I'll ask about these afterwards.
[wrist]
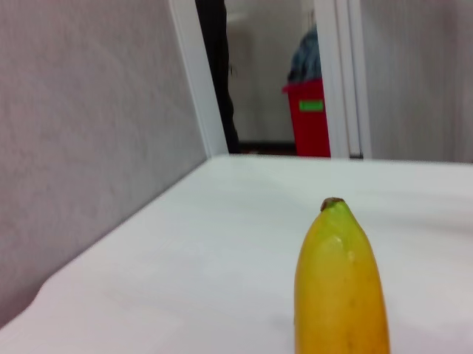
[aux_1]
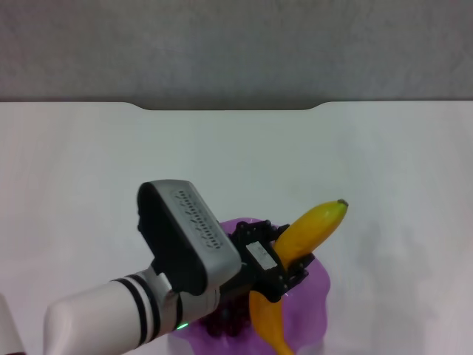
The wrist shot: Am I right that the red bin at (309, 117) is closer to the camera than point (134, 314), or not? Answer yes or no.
no
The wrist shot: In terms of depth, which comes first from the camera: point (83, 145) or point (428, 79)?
point (83, 145)
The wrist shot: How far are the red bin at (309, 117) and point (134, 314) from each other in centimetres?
127.9 centimeters
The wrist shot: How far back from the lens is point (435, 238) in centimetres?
45.8 centimeters
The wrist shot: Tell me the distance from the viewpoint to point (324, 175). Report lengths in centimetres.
64.1 centimeters
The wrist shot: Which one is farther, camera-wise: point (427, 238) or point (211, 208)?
point (211, 208)
